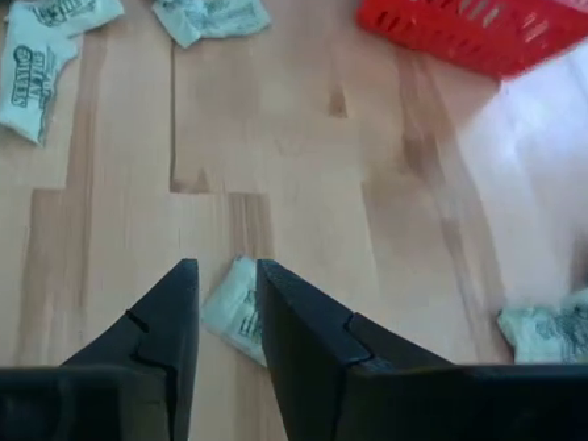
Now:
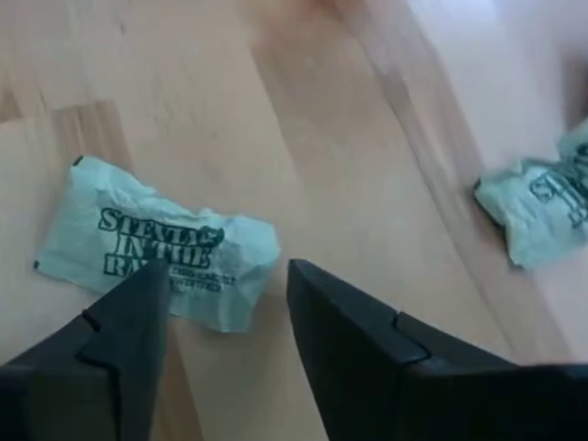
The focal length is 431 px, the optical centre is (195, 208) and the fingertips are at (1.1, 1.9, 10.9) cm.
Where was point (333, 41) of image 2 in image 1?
[415, 191]
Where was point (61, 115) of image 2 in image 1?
[234, 197]
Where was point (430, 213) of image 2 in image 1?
[463, 326]
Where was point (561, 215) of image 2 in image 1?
[555, 351]
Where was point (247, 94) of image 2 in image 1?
[354, 214]
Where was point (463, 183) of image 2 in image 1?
[490, 310]
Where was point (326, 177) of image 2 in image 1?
[397, 283]
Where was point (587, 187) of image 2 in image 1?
[576, 337]
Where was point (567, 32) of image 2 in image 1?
[580, 219]
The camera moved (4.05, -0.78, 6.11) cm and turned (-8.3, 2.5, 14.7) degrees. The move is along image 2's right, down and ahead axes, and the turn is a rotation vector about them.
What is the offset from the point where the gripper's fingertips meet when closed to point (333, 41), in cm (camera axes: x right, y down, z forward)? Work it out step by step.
Same point in image 1: (415, 191)
Lens distortion: small
Corrected for the turn = (415, 191) rotated by (8.3, -2.5, -14.7) degrees = (378, 76)
Parallax in x = 378 - 333 = 45 px
Pixels from centre = 378 - 195 = 183 px
Depth = (focal length × move right - pixels from centre × move ahead) / parallax = (431 × 4.05 - 183 × 6.11) / 45 = (1745.55 - 1118.13) / 45 = 627.42 / 45 = 13.9 cm
Right of the camera = (x - centre x) × depth / focal length = (333 - 195) × 13.9 / 431 = 4.5 cm
Down from the camera = (y - centre y) × depth / focal length = (41 - 208) × 13.9 / 431 = -5.4 cm
Offset = (right, down, depth) - fingertips = (4.5, -5.4, 13.9) - (1.1, 1.9, 10.9) = (3.4, -7.3, 3.0) cm
Would the fingertips close on that exact spot? no
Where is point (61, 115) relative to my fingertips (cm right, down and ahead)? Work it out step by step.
Same point in image 1: (234, 197)
Lens distortion: small
Corrected for the turn = (234, 197) rotated by (8.3, -2.5, -14.7) degrees = (204, 127)
Parallax in x = 204 - 61 = 143 px
Pixels from centre = 204 - 195 = 9 px
Depth = (focal length × move right - pixels from centre × move ahead) / parallax = (431 × 4.05 - 9 × 6.11) / 143 = (1745.55 - 54.99) / 143 = 1690.56 / 143 = 11.8 cm
Right of the camera = (x - centre x) × depth / focal length = (61 - 195) × 11.8 / 431 = -3.7 cm
Down from the camera = (y - centre y) × depth / focal length = (115 - 208) × 11.8 / 431 = -2.5 cm
Offset = (right, down, depth) - fingertips = (-3.7, -2.5, 11.8) - (1.1, 1.9, 10.9) = (-4.8, -4.4, 0.9) cm
Would the fingertips close on that exact spot? no
